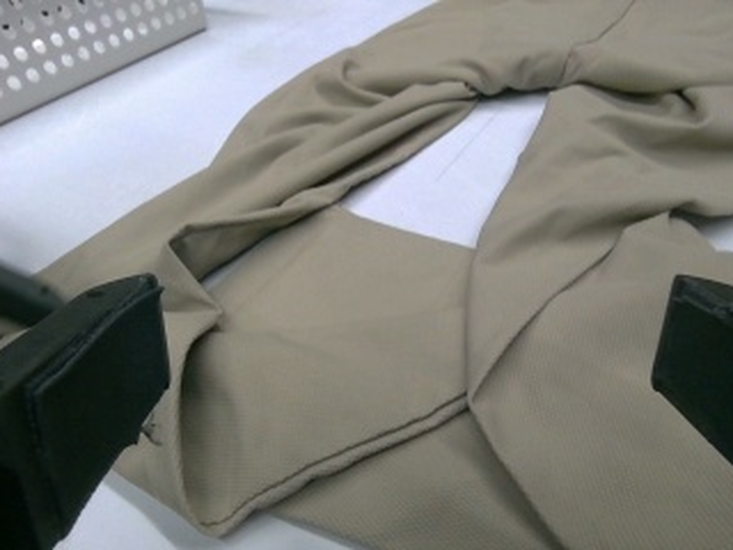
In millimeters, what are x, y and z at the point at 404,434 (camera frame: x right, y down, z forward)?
(12, 49, 153)

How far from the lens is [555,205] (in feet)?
0.709

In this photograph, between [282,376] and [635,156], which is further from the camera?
[635,156]

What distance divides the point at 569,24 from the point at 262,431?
0.383m

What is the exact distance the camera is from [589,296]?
0.180 metres

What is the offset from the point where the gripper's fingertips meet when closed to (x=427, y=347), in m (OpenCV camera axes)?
(0.012, 0.019, 0.064)

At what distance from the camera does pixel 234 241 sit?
22.2cm

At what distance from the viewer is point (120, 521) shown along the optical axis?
14.3 cm

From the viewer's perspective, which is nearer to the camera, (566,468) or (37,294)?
(566,468)

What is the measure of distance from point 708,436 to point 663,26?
0.390m

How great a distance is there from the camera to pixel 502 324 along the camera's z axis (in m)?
0.174

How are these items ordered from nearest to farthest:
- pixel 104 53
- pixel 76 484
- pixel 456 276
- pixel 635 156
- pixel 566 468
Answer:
pixel 76 484 → pixel 566 468 → pixel 456 276 → pixel 635 156 → pixel 104 53

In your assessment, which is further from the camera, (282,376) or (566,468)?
(282,376)

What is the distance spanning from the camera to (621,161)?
9.45 inches

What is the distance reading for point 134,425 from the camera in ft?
0.251

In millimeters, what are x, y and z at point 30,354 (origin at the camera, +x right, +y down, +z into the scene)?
(-43, 10, 63)

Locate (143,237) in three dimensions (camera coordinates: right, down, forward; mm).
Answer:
(-103, -18, 231)

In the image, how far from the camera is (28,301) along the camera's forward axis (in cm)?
18.9

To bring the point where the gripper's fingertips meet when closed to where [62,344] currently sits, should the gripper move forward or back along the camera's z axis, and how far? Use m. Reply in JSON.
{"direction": "back", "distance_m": 0.048}

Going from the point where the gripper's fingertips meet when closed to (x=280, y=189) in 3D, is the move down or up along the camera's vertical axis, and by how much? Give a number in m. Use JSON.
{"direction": "up", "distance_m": 0.049}

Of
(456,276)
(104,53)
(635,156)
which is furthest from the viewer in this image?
(104,53)

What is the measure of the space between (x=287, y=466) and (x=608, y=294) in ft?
0.410

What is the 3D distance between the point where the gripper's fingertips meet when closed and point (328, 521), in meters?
0.068

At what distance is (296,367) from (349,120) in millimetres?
164

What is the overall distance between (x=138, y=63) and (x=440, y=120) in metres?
0.300

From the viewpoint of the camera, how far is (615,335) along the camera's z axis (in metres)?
0.166

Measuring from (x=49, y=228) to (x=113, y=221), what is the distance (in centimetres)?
3.5
